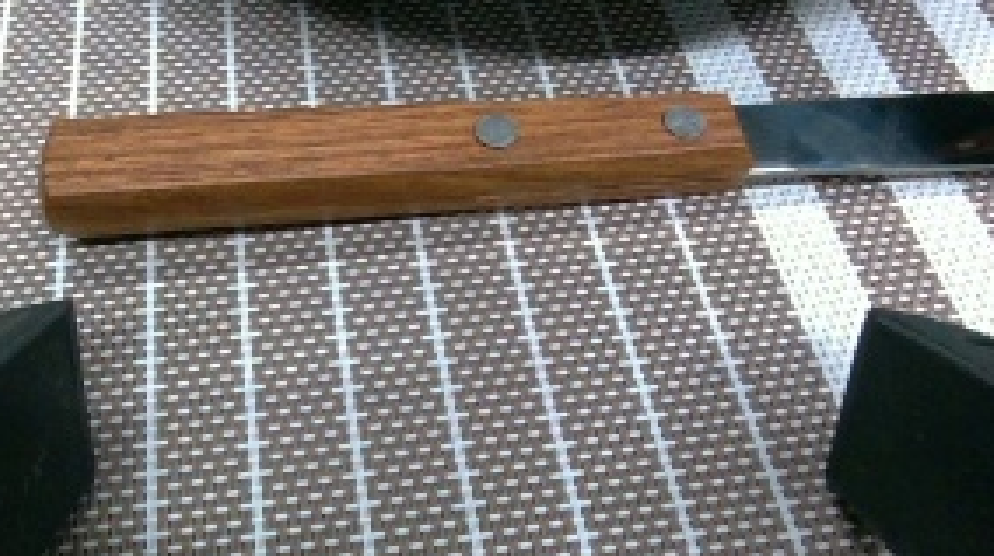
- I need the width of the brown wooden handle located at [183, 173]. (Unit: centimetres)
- The brown wooden handle located at [183, 173] measures 1.5 cm across.
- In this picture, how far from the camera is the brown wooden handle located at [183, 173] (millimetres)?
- The camera is separated from the brown wooden handle located at [183, 173] by 102 mm.
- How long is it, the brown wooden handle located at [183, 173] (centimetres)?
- The span of the brown wooden handle located at [183, 173] along its longest direction is 9.7 cm.
